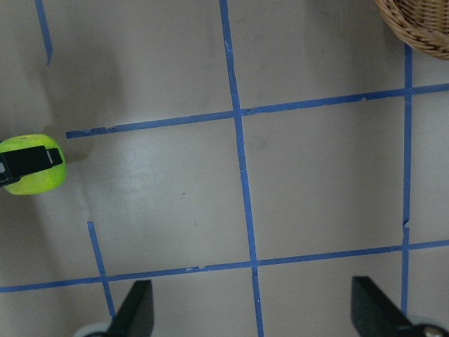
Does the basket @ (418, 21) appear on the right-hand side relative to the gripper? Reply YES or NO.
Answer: YES
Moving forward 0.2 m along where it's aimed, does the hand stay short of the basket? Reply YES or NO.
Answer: YES
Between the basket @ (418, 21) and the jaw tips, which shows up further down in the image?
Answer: the jaw tips
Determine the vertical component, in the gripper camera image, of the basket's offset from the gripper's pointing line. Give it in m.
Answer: up 0.215 m
